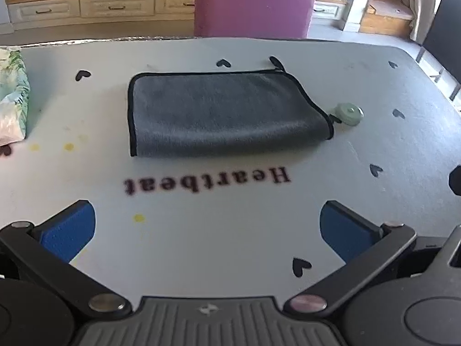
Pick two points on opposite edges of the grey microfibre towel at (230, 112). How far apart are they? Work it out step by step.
Actual size ≈ 29.6 cm
Edge pixels: (128, 116), (322, 110)
Apparent size = √((322 − 128)² + (116 − 110)²) = 194 px
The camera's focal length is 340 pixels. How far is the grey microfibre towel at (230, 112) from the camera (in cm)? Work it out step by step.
Distance from the camera = focal length × actual size / apparent size = 340 × 29.6 / 194 = 51.9 cm
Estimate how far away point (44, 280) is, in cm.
6.7
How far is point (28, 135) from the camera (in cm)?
45.1
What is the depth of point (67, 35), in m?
1.95
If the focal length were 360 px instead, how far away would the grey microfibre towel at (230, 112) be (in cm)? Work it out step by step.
Distance from the camera = focal length × actual size / apparent size = 360 × 29.6 / 194 = 54.9 cm
